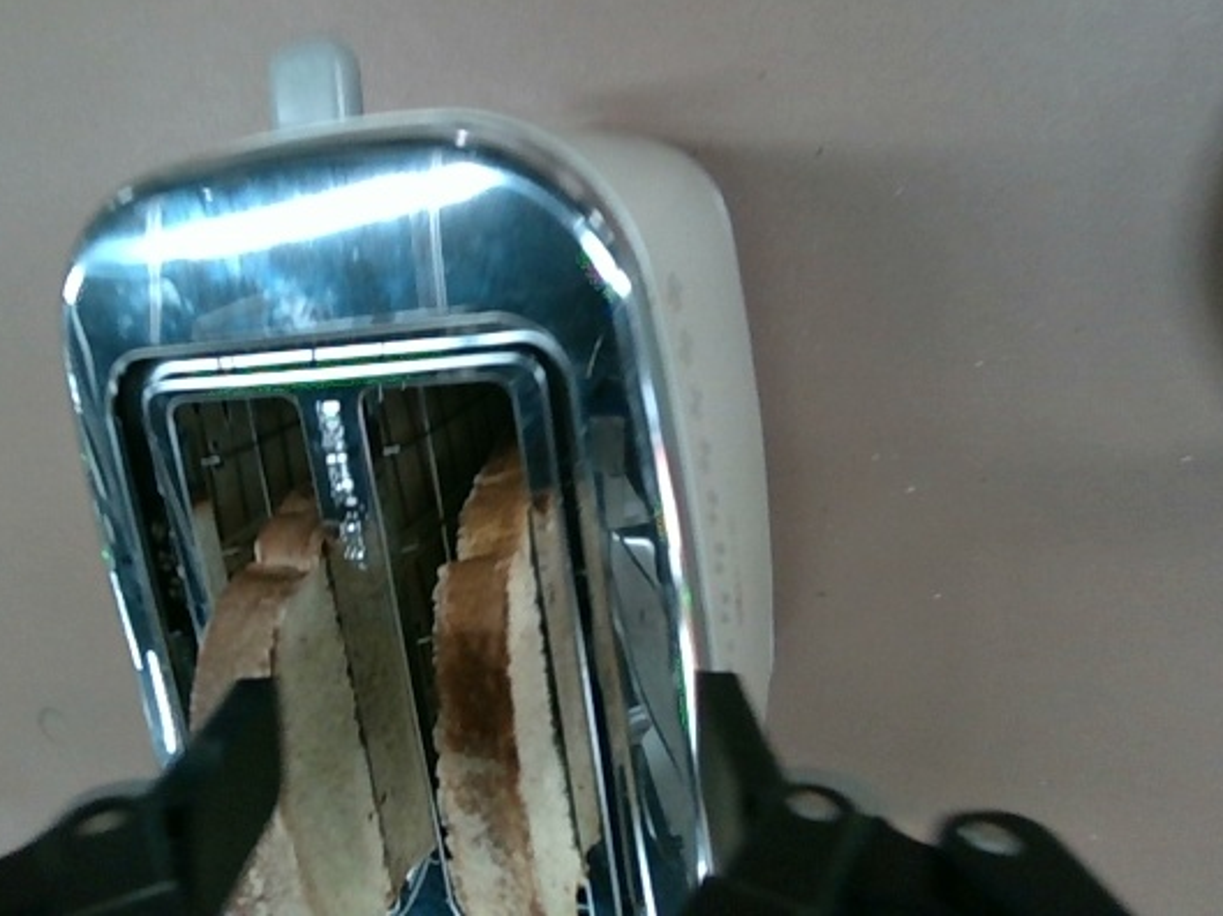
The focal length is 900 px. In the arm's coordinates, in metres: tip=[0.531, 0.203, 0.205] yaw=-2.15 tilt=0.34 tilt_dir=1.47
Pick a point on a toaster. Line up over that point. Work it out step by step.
Toaster: pixel (336, 308)
Spot straight below the gripper: (496, 699)
Gap right in the image ≈ -0.045 m
Gap up in the image ≈ 0.067 m
Image right, in the arm's axes = (cos(yaw), sin(yaw)) = (cos(-2.15), sin(-2.15)) = (-0.547, -0.837)
Image up, in the arm's axes = (-sin(yaw), cos(yaw)) = (0.837, -0.547)
Move = gap right * image right + gap up * image up = -0.045 * (-0.547, -0.837) + 0.067 * (0.837, -0.547) = (0.081, 0.001) m
New position = tip + move = (0.531, 0.203) + (0.081, 0.001) = (0.612, 0.204) m
Distance to move = sqrt(0.081^2 + 0.001^2) = 0.081 m
Already lined up (within 0.02 m)? 0.081 >= 0.02, so no
